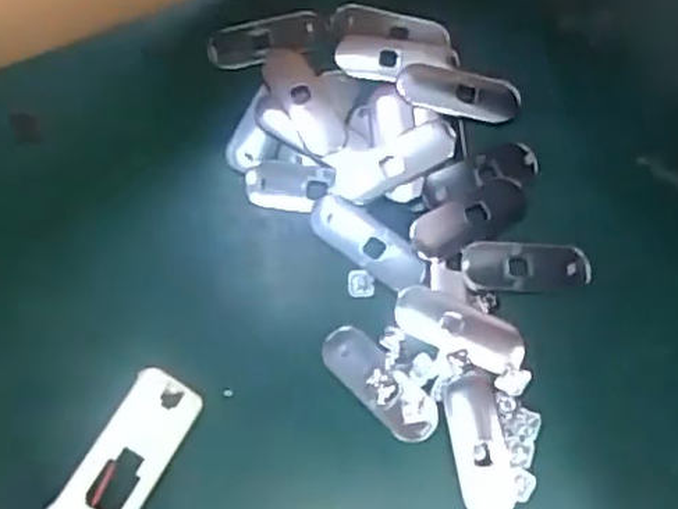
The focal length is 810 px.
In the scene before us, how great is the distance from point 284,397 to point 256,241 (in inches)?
2.36

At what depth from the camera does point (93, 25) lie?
26.8cm

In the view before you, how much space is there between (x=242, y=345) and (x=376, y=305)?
5.2cm

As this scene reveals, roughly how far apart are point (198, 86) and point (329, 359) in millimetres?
124

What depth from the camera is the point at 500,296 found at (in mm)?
307

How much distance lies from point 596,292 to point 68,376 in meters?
0.201

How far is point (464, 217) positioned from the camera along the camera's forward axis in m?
0.314

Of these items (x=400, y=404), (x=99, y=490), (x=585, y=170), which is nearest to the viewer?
(x=99, y=490)

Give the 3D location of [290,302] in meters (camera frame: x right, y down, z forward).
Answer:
(-0.018, 0.018, 0.306)

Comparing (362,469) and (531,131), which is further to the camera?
(531,131)

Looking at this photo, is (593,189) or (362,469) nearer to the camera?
(362,469)

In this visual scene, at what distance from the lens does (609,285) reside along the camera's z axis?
30.9 centimetres

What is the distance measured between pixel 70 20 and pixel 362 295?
140mm

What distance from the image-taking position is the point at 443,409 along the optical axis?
0.972ft

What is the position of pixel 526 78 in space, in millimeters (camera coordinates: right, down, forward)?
(80, -75, 338)

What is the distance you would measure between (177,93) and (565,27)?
16.9 cm

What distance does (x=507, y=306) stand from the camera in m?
0.307

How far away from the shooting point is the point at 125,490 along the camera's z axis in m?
0.271

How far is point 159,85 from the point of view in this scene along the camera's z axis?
1.071ft

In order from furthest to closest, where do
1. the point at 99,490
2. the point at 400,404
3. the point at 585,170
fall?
1. the point at 585,170
2. the point at 400,404
3. the point at 99,490

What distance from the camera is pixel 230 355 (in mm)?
302

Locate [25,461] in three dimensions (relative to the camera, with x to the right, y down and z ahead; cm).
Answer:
(-11.2, 7.4, 29.7)
